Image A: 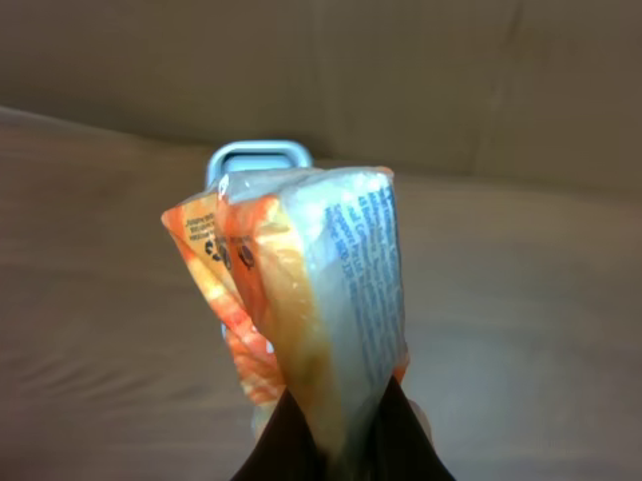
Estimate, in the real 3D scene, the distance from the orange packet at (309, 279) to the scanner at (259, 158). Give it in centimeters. 33.1 cm
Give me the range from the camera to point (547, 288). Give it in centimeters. 39.1 cm
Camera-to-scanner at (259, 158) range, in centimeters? 38.3 cm
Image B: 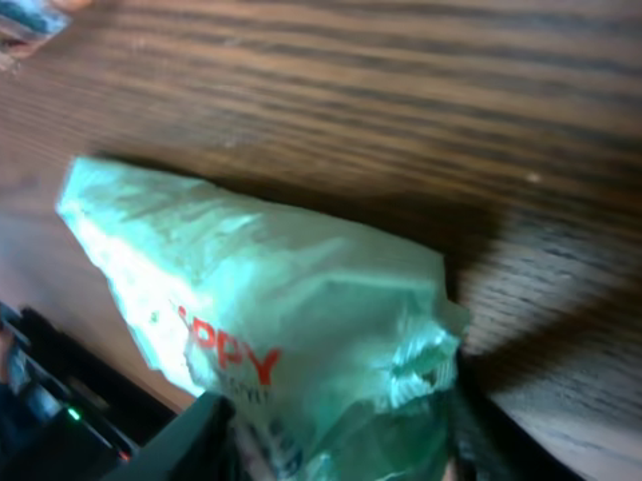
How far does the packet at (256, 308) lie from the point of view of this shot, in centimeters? 7.2 cm
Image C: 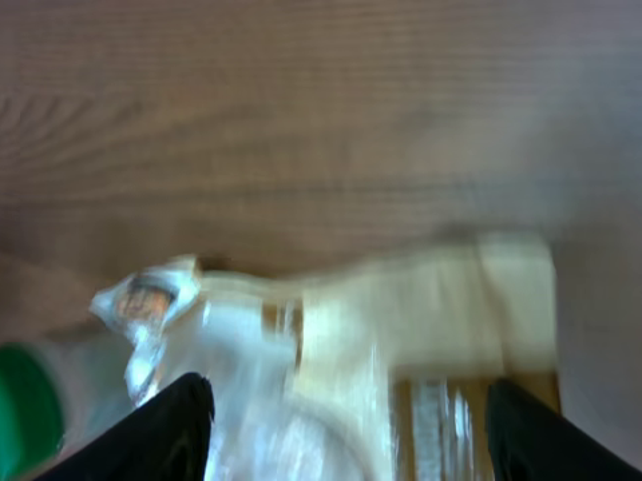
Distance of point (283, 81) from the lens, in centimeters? 21.4 cm
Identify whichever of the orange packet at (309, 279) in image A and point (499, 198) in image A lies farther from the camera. Point (499, 198) in image A
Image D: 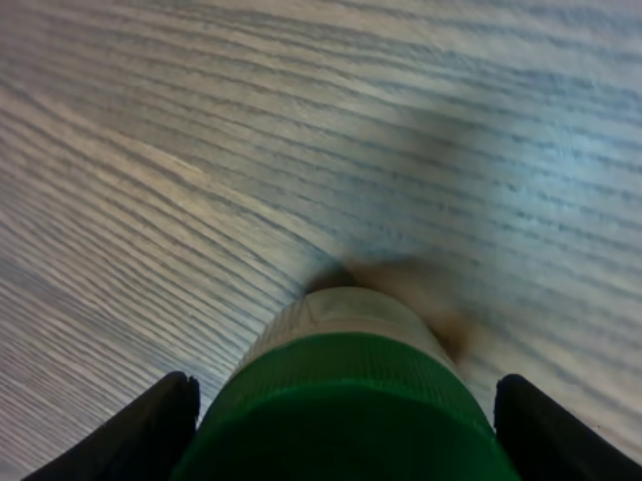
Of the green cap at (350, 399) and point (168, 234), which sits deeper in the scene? Point (168, 234)
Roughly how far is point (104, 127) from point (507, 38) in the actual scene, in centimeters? 15.4 cm
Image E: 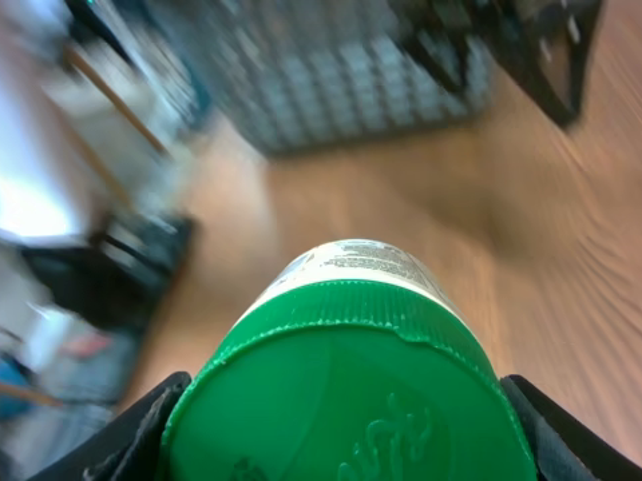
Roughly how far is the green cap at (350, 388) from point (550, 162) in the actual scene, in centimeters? 54.4 cm
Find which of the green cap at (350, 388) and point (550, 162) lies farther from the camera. Point (550, 162)
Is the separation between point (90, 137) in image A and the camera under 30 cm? No
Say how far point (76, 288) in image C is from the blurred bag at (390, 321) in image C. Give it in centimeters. 25.8 cm
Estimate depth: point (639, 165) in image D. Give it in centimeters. 12.6 cm
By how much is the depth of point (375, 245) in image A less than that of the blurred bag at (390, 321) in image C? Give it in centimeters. 9.8 cm
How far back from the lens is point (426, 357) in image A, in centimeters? 38.2 cm
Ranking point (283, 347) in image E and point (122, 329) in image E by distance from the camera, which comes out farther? Point (122, 329) in image E
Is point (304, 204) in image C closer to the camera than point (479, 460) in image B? No
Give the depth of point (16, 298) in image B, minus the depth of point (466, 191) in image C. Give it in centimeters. 23.8 cm
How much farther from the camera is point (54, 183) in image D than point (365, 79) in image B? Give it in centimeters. 12.5 cm
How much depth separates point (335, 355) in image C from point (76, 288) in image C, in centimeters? 14.8 cm
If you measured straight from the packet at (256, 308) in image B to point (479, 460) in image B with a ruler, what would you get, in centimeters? 4.5 cm
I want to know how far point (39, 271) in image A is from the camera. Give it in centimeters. 47.1 cm
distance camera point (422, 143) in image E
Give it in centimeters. 61.3 cm
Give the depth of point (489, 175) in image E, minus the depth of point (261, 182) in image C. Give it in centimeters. 30.1 cm
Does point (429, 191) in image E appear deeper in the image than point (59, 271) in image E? Yes
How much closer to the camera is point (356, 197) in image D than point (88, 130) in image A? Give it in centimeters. 38.9 cm
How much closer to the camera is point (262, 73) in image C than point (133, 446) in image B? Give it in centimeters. 8.5 cm
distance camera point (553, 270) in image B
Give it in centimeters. 6.3 cm
